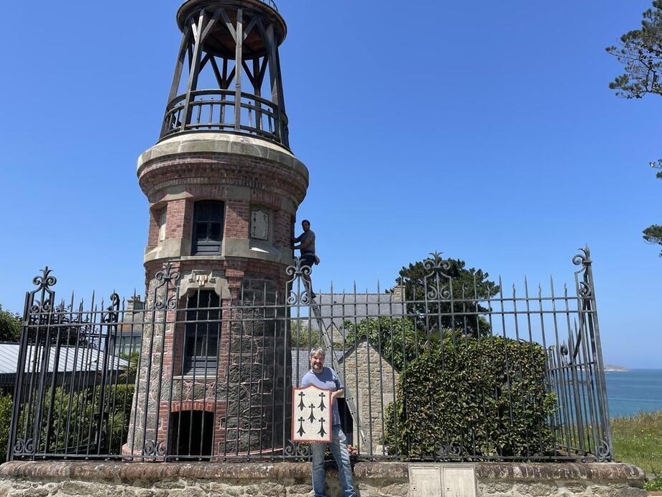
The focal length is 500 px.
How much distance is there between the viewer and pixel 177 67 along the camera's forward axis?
12154 mm

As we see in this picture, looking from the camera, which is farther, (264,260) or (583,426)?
(264,260)

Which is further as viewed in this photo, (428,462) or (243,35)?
(243,35)

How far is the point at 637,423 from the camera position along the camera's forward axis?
76.9ft

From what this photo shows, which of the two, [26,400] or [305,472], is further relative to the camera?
[26,400]

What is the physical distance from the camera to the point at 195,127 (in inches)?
439

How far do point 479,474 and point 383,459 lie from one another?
4.27ft

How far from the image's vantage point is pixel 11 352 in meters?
18.7

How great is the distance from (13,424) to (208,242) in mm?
4634

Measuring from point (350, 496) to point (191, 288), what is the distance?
546 centimetres

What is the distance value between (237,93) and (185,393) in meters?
6.47

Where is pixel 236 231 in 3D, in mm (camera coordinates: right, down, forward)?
(-1946, -343, 10444)

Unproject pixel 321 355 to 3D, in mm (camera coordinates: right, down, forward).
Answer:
(-124, 1436, 6756)

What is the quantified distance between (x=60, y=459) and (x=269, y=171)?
21.4 feet

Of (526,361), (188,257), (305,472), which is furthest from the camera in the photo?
(188,257)

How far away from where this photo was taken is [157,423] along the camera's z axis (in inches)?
339

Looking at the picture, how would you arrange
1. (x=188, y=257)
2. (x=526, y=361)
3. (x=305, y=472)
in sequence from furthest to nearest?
(x=188, y=257) → (x=526, y=361) → (x=305, y=472)

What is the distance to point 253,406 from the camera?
987 centimetres

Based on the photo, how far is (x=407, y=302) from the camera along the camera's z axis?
660 cm

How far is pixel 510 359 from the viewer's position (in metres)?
8.54

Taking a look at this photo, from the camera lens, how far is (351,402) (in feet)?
44.8

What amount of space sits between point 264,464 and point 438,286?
337 centimetres

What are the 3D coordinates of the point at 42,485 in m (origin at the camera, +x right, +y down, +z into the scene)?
(-3.95, 3.26, 7.03)
